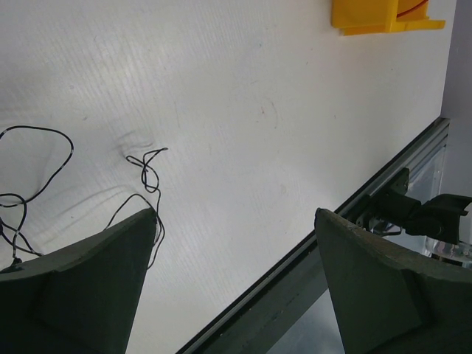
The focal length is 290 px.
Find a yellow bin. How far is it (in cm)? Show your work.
Position in the image: (355, 16)
Opposite edges: (332, 17), (428, 17)
Apparent size = 428 - 332 = 96 px
Actual size: about 11.6 cm
Distance from the camera = focal length * actual size / apparent size = 290 * 11.6 / 96 = 35.0 cm
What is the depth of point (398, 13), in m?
0.303
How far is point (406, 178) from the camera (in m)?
0.620
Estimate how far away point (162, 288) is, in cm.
32.0
